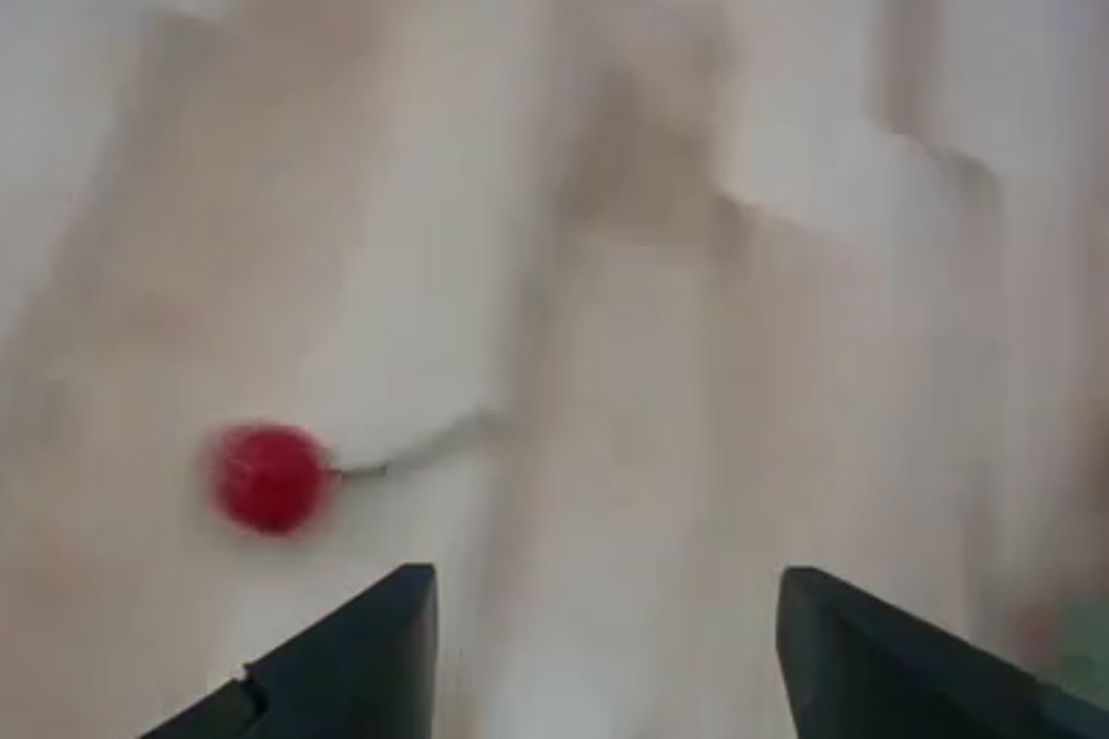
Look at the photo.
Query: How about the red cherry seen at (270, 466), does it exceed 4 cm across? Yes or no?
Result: No
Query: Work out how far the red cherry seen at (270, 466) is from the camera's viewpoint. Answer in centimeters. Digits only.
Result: 17.8
